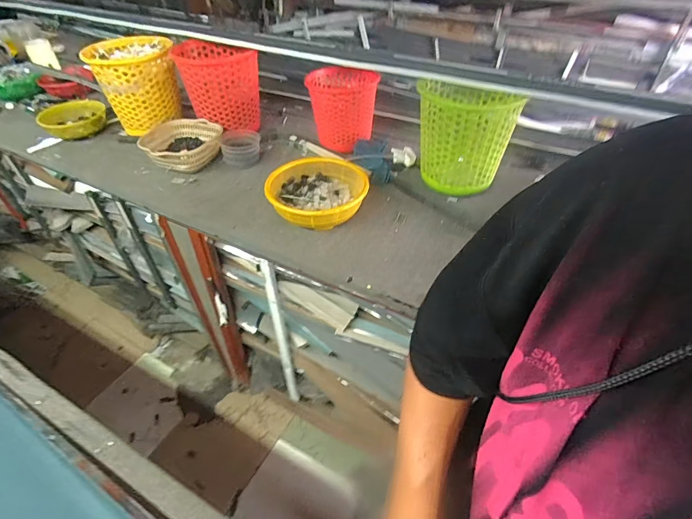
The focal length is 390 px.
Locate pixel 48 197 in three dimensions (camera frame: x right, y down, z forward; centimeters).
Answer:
(-104.8, -21.9, 137.7)

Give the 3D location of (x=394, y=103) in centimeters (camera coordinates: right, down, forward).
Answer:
(16.0, -51.5, 129.2)

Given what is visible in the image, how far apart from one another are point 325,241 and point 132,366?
149.1cm

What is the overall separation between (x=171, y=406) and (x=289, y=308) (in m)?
1.031

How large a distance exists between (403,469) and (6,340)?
2.008m

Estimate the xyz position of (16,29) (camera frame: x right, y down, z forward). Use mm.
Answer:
(-1438, -1004, 1705)

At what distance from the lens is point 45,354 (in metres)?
1.763

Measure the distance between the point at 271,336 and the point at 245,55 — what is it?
0.832 meters

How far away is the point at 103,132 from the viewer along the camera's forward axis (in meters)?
1.217

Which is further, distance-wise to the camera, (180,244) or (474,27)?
(474,27)

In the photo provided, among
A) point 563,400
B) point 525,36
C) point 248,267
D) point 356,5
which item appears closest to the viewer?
point 563,400

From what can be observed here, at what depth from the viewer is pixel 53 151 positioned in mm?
1145

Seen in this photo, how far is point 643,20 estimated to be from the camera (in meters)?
1.772

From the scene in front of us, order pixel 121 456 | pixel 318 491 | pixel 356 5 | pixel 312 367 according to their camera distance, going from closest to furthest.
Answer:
pixel 121 456, pixel 312 367, pixel 318 491, pixel 356 5

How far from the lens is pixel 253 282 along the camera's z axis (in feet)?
3.550

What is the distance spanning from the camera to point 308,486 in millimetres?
1473

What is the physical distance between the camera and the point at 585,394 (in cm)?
22.6

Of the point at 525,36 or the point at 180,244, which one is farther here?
the point at 525,36

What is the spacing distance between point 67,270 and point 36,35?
3.564 feet

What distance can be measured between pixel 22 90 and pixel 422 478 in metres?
1.750

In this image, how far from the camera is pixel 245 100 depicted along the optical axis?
3.779 ft

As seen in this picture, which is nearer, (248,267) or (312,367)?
(248,267)

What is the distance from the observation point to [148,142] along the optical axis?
113.7cm
